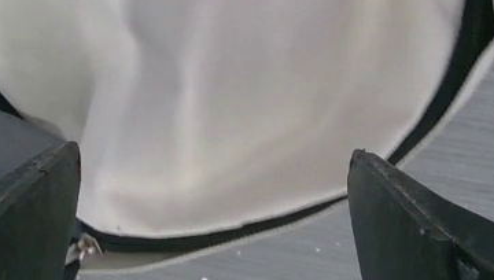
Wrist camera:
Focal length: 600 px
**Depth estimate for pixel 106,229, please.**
21.6 centimetres

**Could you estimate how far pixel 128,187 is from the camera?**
21.6 centimetres

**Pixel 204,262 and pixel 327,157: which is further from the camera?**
Pixel 204,262

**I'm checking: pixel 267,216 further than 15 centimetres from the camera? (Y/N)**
Y

